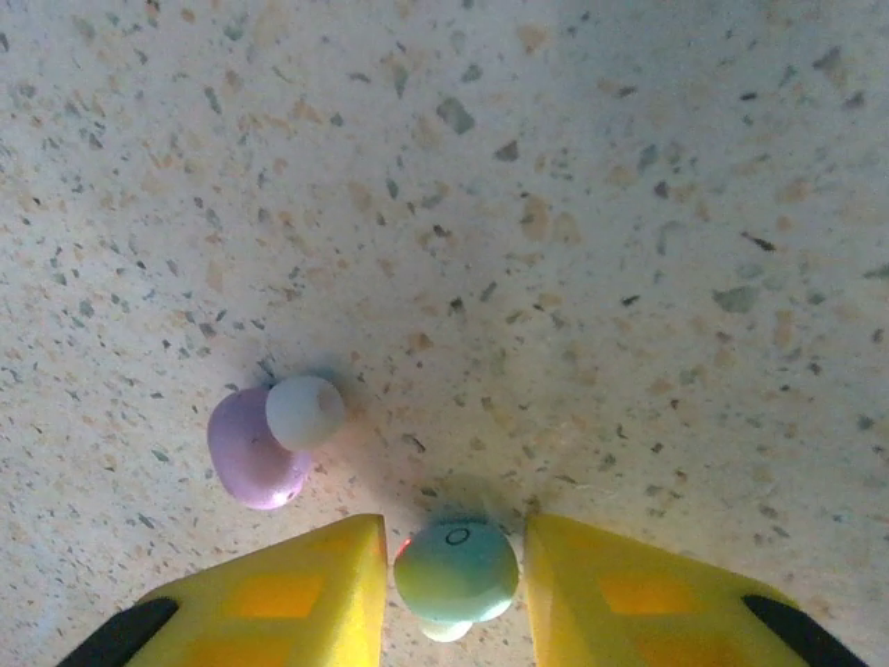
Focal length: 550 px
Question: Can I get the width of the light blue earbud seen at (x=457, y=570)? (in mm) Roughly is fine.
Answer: 19

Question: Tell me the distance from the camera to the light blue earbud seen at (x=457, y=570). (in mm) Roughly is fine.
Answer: 82

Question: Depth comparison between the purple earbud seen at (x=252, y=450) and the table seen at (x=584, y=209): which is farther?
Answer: purple earbud

